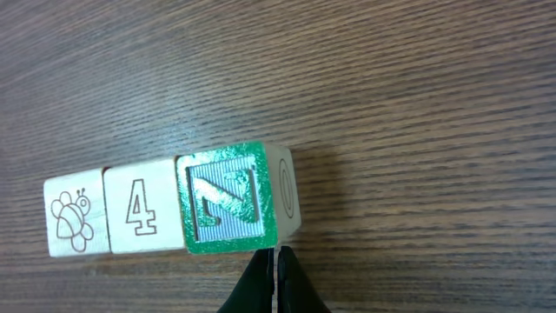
Looking down the gripper's axis, the fingertips are behind the drawn bee by 11 mm.
To point right at the drawn bee, I need to shift 74 mm left and 11 mm up.
Centering the tool tip on the green-marked cube located at (236,178) calls for a sideways translation of 11 mm left.
Right now, the plain engraved cube located at (74,190) is 76 mm from the gripper tips.
